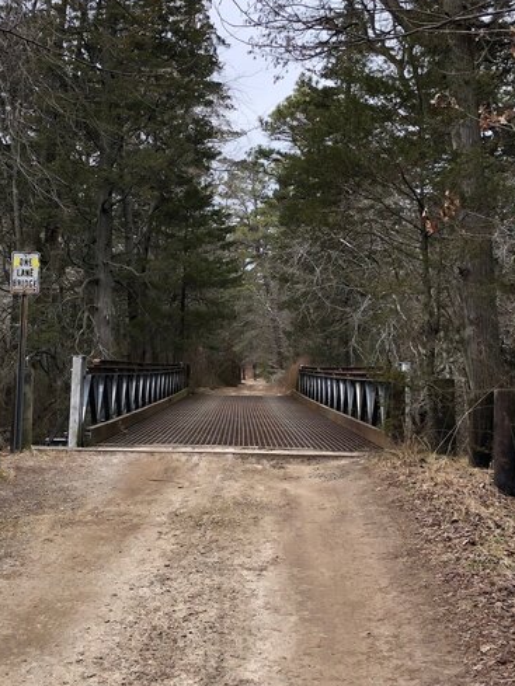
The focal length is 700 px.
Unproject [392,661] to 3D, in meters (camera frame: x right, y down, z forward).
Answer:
(0.59, 1.40, 3.09)

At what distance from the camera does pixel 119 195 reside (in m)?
20.2

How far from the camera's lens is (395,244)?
10481 millimetres

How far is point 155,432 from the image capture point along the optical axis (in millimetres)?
10262

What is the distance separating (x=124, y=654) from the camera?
3145 mm

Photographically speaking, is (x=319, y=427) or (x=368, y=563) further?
(x=319, y=427)

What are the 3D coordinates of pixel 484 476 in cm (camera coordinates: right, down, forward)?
(194, 114, 601)

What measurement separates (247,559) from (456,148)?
5.34m

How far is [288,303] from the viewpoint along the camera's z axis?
22.2 meters

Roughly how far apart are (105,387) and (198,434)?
155 cm

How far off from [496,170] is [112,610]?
6470 millimetres

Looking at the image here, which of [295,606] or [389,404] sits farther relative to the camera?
[389,404]

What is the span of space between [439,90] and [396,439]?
12.7ft

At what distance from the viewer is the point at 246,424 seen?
12.3 m

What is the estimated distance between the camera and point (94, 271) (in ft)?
60.5

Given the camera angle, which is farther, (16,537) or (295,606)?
(16,537)

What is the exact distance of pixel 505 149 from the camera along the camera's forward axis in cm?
1045

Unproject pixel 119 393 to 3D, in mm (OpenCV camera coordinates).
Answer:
(-2151, 789, 10835)

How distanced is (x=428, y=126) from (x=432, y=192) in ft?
2.28

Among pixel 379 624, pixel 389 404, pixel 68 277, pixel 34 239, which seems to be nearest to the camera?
pixel 379 624

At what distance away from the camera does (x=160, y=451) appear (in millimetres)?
7960

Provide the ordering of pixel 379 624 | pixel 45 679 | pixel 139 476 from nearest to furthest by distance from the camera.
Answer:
1. pixel 45 679
2. pixel 379 624
3. pixel 139 476

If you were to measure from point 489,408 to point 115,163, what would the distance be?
12831 mm
